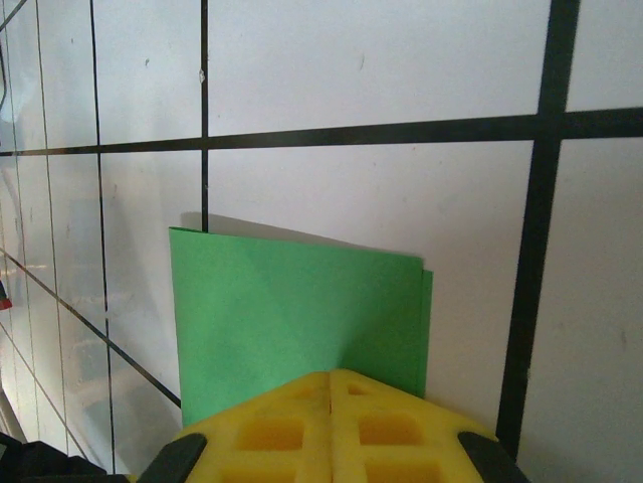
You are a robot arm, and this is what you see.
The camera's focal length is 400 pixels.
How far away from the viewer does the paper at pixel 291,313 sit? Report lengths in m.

0.104 meters

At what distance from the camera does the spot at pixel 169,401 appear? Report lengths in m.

0.164 meters

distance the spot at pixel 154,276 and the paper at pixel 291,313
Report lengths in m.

0.085 meters

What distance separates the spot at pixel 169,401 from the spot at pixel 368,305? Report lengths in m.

0.119 meters

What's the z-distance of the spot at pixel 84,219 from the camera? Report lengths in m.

0.220 meters

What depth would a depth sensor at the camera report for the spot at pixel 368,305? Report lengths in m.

0.087 meters

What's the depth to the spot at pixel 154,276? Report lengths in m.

0.163 meters

